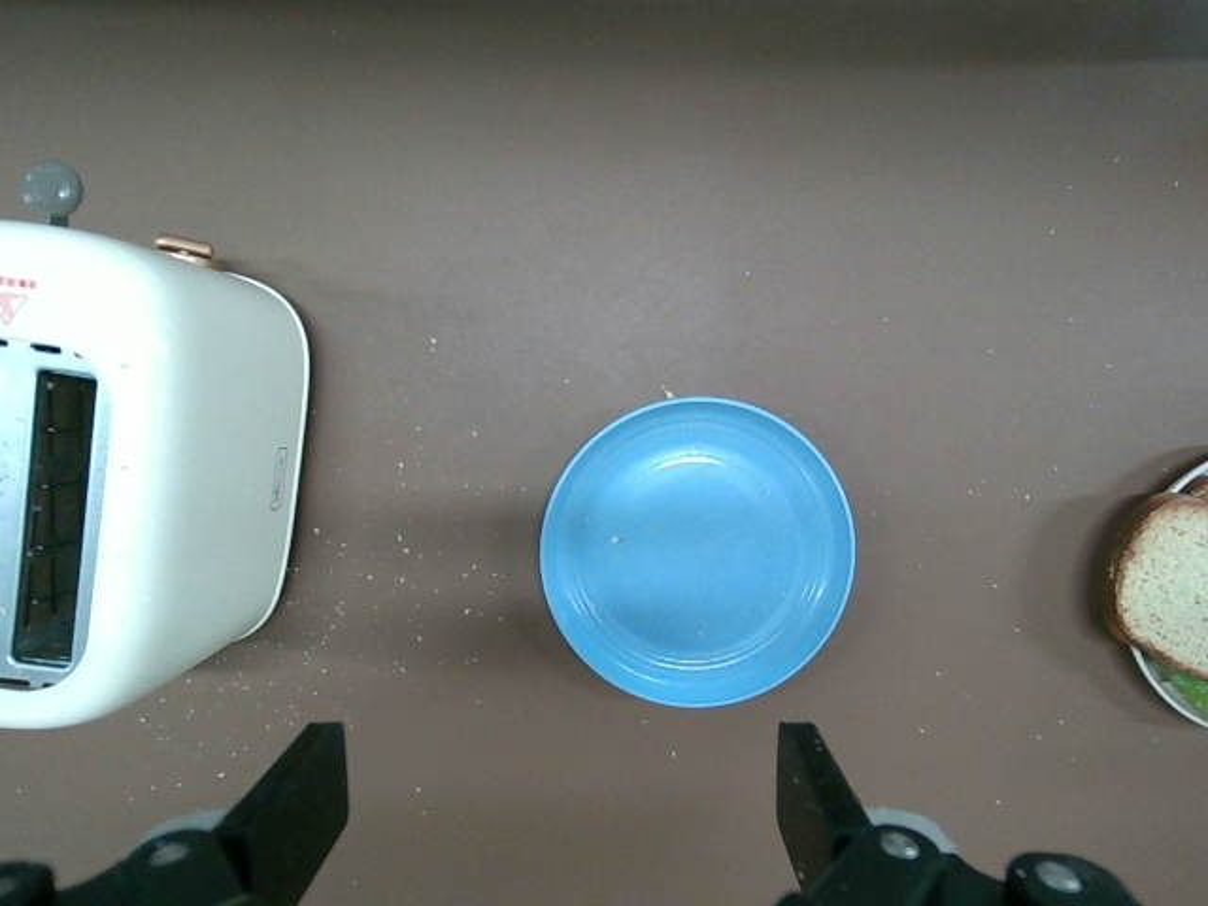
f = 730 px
the toaster camera distance - 31.0cm.
the blue plate width, estimated - 19.9cm.
range to the blue plate - 47.5cm.
